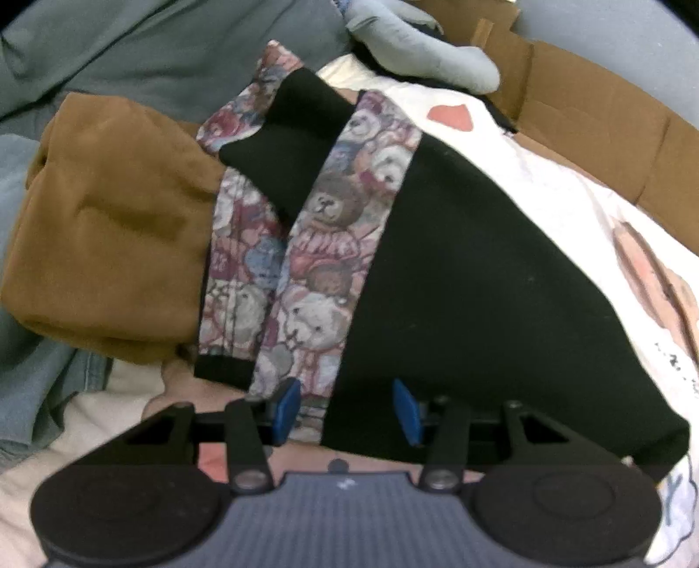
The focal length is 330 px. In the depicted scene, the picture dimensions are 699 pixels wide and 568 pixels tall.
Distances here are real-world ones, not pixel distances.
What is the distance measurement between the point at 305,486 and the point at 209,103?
433 millimetres

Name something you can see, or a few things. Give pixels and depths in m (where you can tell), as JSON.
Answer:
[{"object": "folded brown garment", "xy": [109, 244], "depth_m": 0.158}, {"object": "folded black garment", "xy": [472, 279]}, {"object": "grey-green blanket", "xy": [130, 44]}]

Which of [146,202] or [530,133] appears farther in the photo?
[530,133]

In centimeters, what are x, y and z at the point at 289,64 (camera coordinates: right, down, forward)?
(-5.5, -22.2, 22.7)

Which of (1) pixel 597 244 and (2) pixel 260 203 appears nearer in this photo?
(2) pixel 260 203

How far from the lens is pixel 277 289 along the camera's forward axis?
0.192 meters

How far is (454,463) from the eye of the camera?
6.7 centimetres

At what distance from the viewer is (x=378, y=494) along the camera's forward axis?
0.192ft

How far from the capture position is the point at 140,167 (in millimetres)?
176

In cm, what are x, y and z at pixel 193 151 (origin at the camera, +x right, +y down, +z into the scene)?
(-12.3, -12.5, 21.2)

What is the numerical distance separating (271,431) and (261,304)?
10.3 centimetres

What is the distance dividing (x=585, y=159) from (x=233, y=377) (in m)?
0.723

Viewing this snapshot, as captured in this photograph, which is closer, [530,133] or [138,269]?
[138,269]

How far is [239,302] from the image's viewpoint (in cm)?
18.3

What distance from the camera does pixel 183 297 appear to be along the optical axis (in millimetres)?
180

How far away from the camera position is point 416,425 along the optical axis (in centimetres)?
10.4

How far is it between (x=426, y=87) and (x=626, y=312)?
1.455ft

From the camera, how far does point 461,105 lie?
421mm
